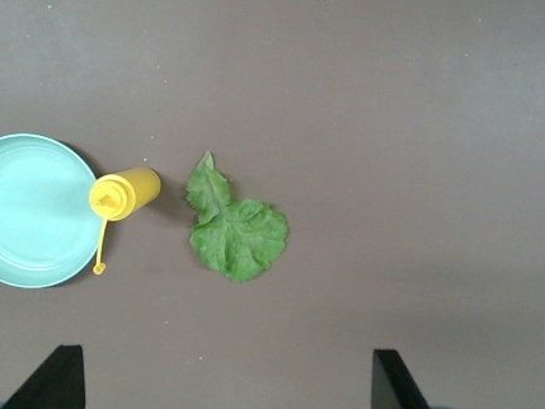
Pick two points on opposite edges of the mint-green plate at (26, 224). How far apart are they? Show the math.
Actual size ≈ 19.7 cm
Edges: (24, 135), (24, 287)
Size in the image = 287 − 135 = 152 px
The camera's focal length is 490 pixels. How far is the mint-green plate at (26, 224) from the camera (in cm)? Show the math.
Depth = focal length × actual size ÷ size in the image = 490 × 19.7 ÷ 152 = 63.5 cm
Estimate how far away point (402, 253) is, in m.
0.649
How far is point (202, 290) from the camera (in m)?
0.656
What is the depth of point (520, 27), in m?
0.620
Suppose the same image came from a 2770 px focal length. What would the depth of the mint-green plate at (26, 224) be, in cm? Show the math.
Depth = focal length × actual size ÷ size in the image = 2770 × 19.7 ÷ 152 = 359.0 cm
